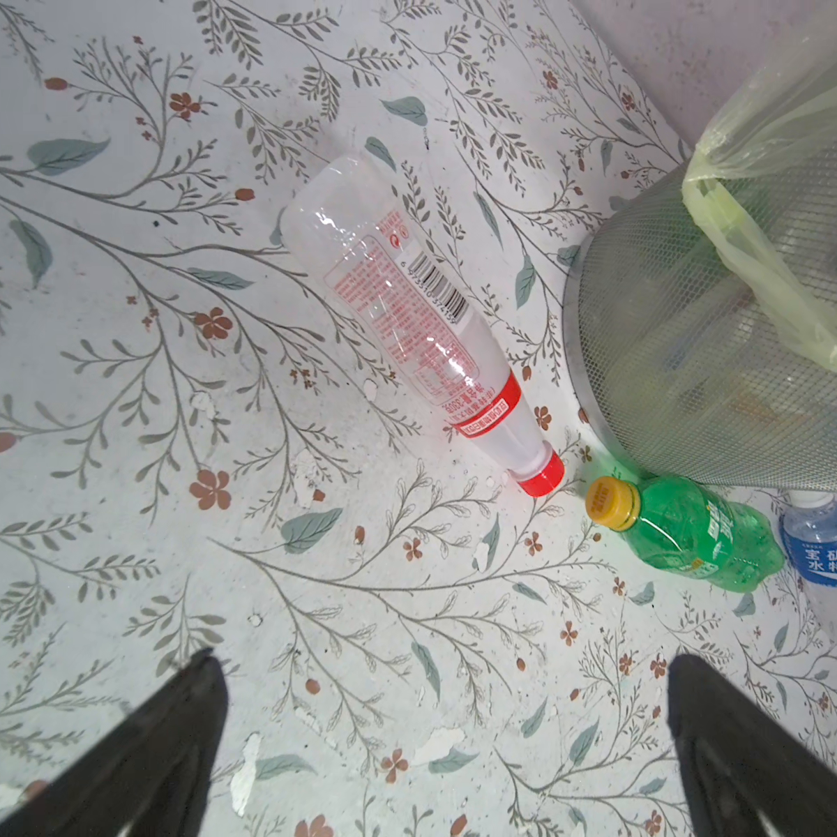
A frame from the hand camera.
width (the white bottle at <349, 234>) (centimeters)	5
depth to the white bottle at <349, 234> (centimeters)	20
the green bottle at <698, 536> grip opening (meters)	0.06
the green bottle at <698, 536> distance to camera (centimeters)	30
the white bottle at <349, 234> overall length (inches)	8
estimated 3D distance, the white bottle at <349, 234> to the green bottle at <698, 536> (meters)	0.27
